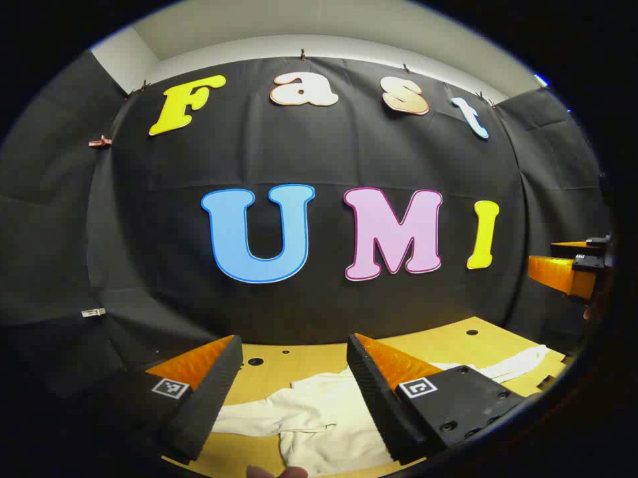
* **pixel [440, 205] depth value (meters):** 0.66
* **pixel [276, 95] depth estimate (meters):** 0.58
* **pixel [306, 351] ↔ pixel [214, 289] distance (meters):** 0.41
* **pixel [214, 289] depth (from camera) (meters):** 0.61
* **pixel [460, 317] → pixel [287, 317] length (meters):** 0.75
